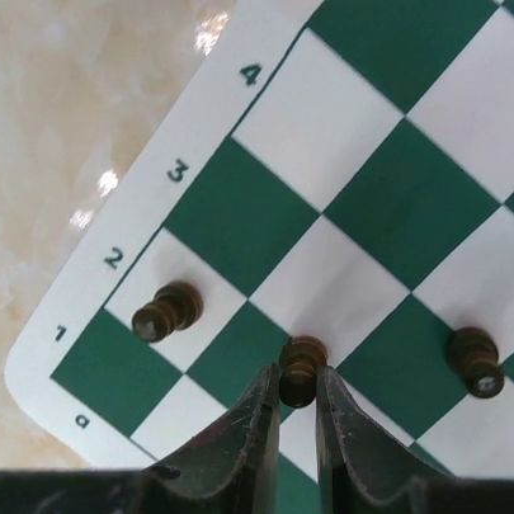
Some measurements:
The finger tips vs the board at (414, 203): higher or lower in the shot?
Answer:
The finger tips are lower in the shot.
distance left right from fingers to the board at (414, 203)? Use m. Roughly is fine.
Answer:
From here, 0.03 m right.
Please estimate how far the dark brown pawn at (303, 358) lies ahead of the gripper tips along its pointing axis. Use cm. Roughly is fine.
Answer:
1 cm.
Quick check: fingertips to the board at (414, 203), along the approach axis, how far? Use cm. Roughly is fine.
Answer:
Something like 4 cm.
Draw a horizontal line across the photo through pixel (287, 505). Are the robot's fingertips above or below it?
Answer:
The robot's fingertips appear above pixel (287, 505) in the photo.
